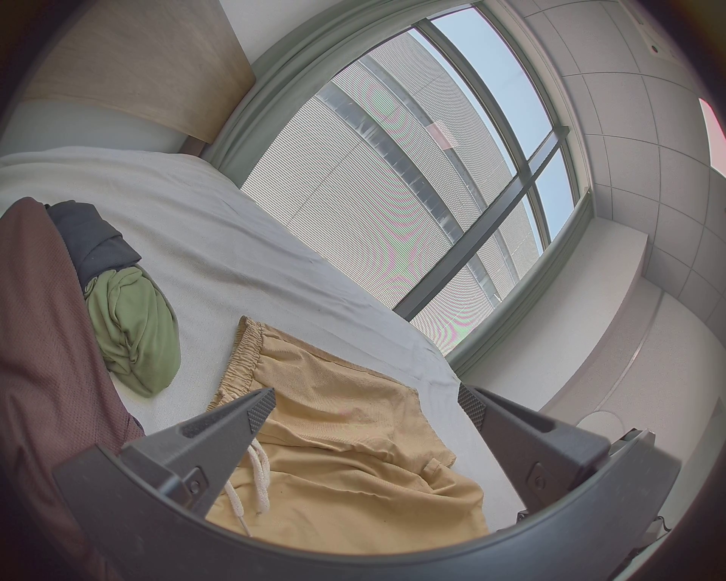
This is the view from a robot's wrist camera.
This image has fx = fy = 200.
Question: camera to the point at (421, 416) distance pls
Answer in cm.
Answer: The camera is 42.9 centimetres from the point at (421, 416).

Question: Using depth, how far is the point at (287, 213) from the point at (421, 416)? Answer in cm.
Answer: Around 112.1 centimetres.

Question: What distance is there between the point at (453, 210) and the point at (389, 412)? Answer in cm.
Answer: I get 140.1 centimetres.

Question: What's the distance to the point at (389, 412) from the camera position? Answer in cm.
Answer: Maybe 33.5 centimetres.

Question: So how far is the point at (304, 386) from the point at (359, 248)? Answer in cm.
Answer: About 109.0 centimetres, straight-line.

